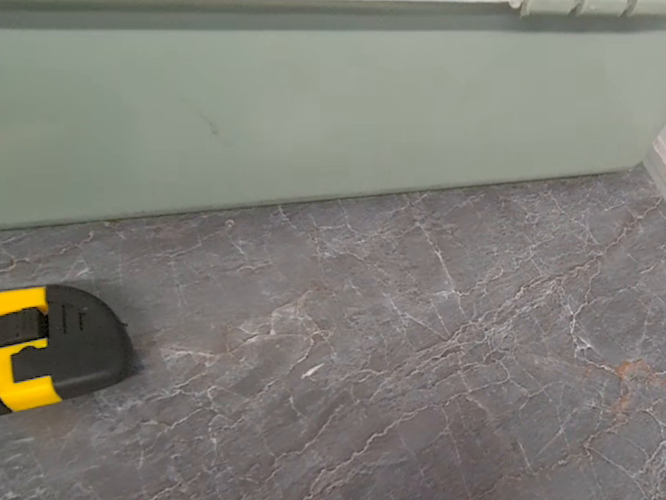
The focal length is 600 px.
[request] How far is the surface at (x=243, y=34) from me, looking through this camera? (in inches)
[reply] Looks like 8.0 inches.
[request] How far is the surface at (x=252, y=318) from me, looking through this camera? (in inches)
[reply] Looks like 9.8 inches.
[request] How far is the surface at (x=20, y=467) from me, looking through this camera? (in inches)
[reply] Looks like 8.5 inches.
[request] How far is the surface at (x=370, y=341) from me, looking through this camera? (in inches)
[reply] Looks like 9.5 inches.
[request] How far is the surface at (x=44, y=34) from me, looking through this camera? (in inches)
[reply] Looks like 7.7 inches.
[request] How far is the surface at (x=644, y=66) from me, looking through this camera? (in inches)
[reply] Looks like 9.4 inches.
